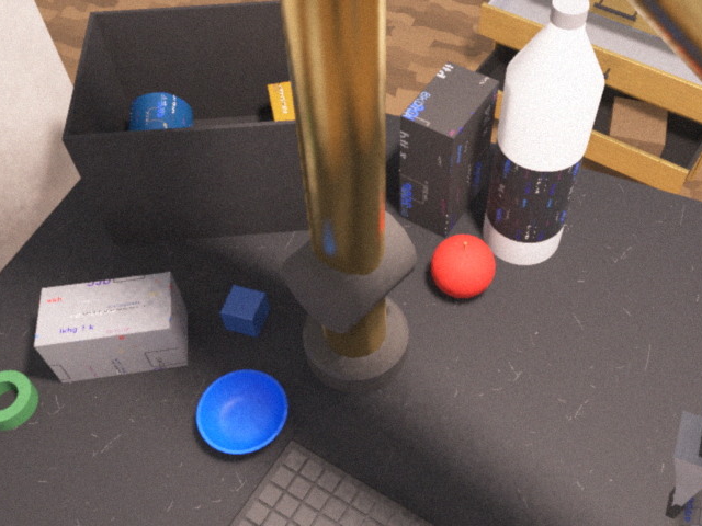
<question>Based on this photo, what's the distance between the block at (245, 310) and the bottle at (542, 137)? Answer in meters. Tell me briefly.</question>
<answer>Just about 0.342 m.</answer>
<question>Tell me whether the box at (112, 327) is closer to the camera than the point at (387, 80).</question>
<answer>yep</answer>
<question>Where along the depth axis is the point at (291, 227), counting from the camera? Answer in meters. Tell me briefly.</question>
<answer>It's roughly 0.884 m from the lens.</answer>
